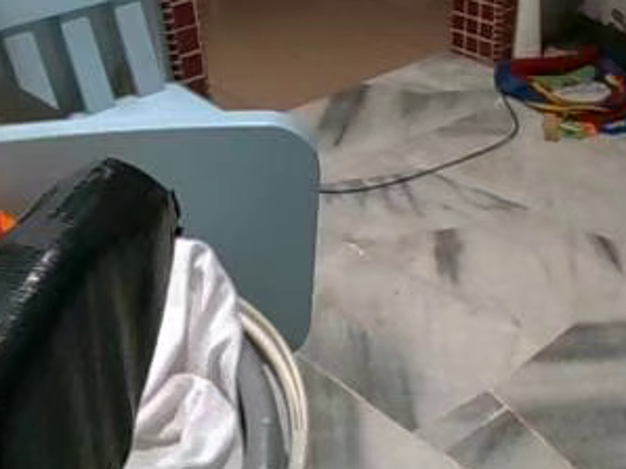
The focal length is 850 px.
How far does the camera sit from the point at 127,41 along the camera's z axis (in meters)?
1.38

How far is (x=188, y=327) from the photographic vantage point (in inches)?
17.90

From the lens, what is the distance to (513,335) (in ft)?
4.20

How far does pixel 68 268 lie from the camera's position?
0.07 metres

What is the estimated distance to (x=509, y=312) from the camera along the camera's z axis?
1327 millimetres

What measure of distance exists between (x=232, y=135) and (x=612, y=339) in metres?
0.89

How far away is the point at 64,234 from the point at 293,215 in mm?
501

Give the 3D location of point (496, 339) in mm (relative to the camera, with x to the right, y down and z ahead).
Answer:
(277, 158, 1275)

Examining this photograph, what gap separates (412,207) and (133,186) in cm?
151.0

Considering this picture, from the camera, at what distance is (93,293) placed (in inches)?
3.01

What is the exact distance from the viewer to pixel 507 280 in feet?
4.56

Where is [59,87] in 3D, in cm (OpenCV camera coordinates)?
(-39.5, -23.2, 135.8)

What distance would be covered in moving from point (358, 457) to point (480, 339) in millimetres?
285

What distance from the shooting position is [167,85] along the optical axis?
144.8 centimetres

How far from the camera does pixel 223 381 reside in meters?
0.44

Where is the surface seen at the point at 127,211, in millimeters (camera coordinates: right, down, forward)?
(-18, -2, 84)

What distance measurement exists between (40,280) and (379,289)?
4.366 ft
